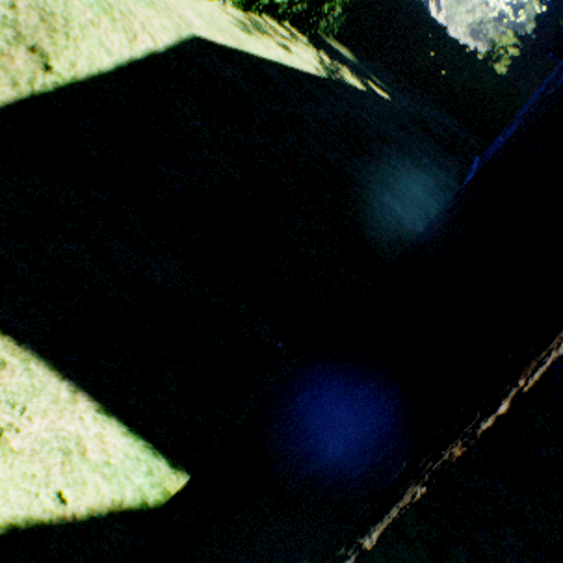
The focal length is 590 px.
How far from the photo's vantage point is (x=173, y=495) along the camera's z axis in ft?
11.4

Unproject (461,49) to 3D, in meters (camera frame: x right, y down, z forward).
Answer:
(7.37, -9.34, 23.28)

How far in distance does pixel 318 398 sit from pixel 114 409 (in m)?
1.88

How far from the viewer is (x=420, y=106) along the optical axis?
18881 mm

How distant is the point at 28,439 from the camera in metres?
3.51

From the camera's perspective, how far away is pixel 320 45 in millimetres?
15299

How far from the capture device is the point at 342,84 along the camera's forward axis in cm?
1292

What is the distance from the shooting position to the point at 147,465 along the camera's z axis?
377 centimetres

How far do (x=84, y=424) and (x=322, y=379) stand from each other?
1.85 metres

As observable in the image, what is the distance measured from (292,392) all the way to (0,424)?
1.76 m

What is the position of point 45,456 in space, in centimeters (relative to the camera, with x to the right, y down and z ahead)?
(-124, 96, 348)

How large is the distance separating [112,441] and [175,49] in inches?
221

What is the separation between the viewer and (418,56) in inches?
931

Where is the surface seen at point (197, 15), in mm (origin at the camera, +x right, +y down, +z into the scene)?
(-1169, -4033, 9513)

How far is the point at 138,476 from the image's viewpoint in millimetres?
3674

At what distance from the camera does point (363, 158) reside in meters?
9.60
